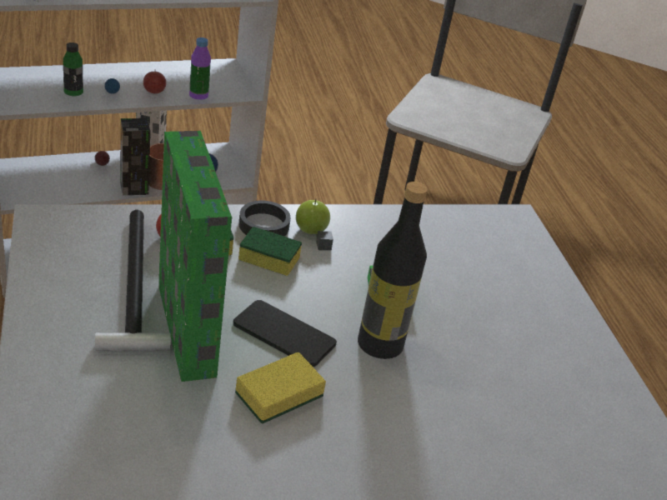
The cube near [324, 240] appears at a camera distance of 5 feet.
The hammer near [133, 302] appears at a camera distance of 5 feet.
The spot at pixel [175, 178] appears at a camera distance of 4 feet.
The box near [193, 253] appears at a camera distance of 4 feet.
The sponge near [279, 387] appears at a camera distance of 4 feet.
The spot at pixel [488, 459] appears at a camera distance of 4 feet.
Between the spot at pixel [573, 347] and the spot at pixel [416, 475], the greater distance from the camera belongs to the spot at pixel [573, 347].
